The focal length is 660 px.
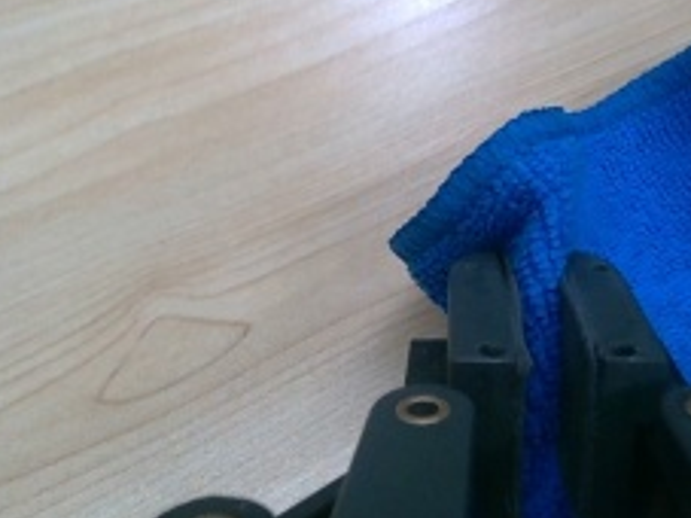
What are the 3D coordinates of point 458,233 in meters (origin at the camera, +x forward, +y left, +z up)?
(0.103, -0.018, 0.004)

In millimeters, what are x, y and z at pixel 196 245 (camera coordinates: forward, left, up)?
(156, 32, 3)

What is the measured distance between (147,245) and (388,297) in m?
0.055

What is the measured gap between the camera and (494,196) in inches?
3.78

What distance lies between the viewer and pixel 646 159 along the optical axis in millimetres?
131

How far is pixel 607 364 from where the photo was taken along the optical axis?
69 millimetres

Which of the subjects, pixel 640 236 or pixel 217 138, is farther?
pixel 217 138

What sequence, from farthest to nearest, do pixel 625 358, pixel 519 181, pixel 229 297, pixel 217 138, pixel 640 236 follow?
pixel 217 138
pixel 229 297
pixel 640 236
pixel 519 181
pixel 625 358

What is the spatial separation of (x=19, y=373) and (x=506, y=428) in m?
0.107

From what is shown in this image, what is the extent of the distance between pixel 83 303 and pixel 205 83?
67mm

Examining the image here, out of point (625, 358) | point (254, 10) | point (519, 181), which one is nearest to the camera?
point (625, 358)

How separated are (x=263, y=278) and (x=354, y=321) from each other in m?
0.023

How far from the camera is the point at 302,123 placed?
17.4 cm

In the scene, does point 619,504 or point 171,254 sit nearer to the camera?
point 619,504

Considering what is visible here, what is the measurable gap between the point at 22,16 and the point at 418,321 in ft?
0.464

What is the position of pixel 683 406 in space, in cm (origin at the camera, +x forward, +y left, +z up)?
(6.3, -3.5, -1.5)

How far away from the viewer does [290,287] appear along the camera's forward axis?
14.8 centimetres

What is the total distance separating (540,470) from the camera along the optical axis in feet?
0.284

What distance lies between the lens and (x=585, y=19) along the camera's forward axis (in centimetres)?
19.2

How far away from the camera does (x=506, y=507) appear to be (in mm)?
73

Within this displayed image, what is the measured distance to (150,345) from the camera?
143 millimetres

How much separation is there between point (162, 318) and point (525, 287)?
0.083 m

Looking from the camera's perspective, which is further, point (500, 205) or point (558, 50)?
point (558, 50)
